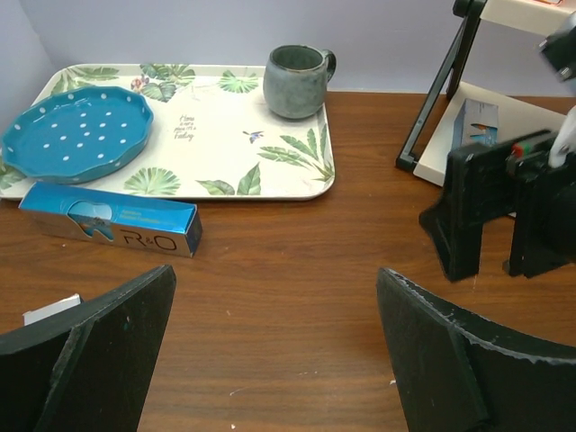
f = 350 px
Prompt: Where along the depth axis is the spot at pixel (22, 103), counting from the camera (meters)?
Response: 0.530 meters

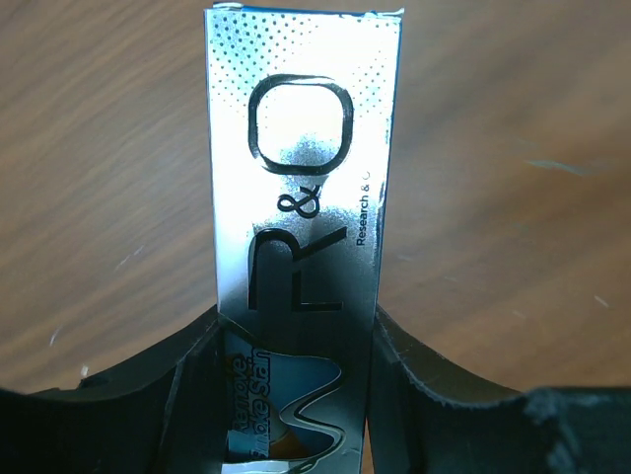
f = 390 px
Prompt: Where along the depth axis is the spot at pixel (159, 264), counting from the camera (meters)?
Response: 0.215 meters

